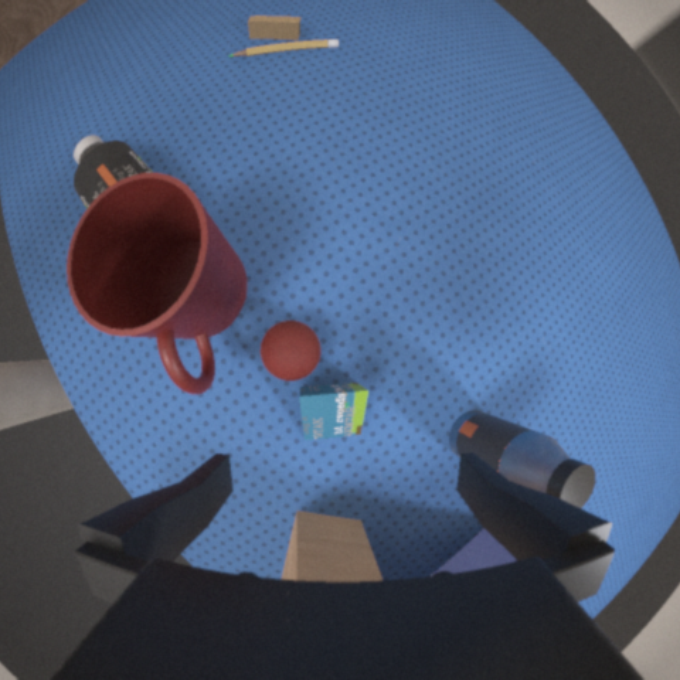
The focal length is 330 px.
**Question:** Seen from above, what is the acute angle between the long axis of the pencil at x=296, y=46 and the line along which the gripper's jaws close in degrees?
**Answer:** 11°.

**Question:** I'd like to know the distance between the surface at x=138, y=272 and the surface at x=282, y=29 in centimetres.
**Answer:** 29 cm.

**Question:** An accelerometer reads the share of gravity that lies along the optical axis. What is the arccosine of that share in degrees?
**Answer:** 6°.

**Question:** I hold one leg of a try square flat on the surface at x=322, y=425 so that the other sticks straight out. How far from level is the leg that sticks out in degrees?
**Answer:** 43°.

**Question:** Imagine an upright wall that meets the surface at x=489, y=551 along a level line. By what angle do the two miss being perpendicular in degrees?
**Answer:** 90°.

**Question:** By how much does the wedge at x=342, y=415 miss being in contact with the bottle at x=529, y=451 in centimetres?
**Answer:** 8 cm.

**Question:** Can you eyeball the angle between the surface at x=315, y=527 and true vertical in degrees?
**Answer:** 0°.

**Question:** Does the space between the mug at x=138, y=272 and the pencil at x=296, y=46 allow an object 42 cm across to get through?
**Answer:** No.

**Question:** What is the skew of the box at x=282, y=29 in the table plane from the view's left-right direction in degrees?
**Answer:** 6°.

